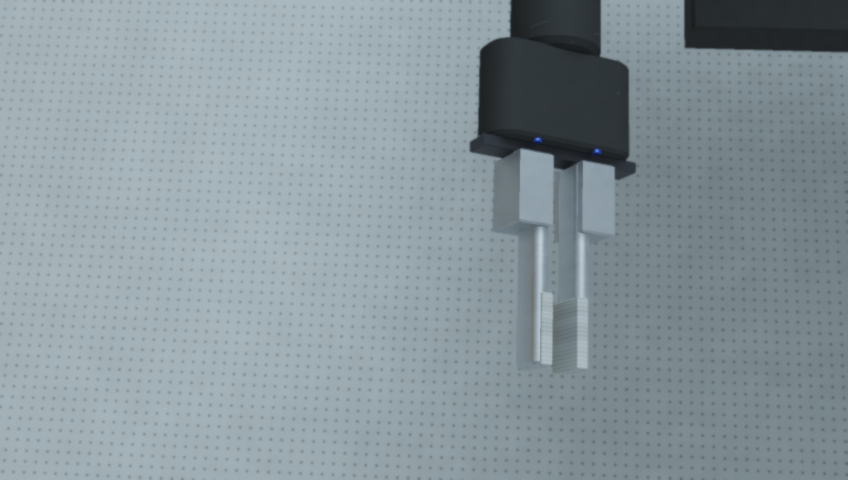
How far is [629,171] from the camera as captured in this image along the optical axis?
2.109 feet

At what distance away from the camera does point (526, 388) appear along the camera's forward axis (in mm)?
1305

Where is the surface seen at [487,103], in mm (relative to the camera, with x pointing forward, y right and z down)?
(618, 31, -66)

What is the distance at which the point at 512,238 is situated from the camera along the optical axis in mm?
1347

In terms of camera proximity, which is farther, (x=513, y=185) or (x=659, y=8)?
(x=659, y=8)

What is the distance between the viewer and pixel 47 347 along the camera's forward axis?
1.337m

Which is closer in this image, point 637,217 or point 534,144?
point 534,144

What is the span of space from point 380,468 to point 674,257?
0.375 m

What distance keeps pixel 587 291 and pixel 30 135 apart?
94.7 centimetres

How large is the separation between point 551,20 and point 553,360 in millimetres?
167

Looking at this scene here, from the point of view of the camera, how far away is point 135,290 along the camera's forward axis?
1349 mm

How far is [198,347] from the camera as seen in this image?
133.0 centimetres

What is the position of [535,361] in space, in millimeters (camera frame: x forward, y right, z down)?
(594, 52, 57)

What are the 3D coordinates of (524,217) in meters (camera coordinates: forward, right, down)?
(0.603, 0.047, -0.011)

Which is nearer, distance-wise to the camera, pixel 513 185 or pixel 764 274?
pixel 513 185

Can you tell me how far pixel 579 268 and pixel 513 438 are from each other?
0.703 m

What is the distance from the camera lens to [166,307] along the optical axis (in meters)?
1.343

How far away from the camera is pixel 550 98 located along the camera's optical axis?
0.620 metres

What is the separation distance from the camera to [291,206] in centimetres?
136.6

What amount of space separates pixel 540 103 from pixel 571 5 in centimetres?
5.4

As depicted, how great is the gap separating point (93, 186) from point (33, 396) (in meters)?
0.232
